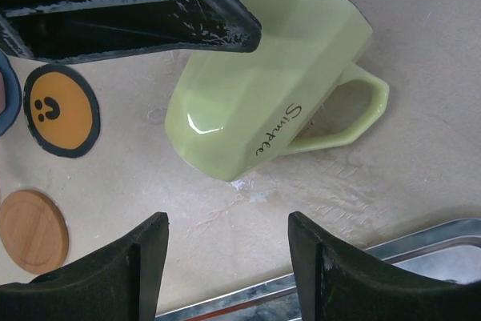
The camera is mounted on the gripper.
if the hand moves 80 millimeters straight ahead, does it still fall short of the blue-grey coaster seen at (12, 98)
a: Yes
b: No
a
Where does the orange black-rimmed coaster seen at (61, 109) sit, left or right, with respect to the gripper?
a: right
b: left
b
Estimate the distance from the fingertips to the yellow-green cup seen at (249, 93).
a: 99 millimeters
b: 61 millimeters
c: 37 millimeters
b
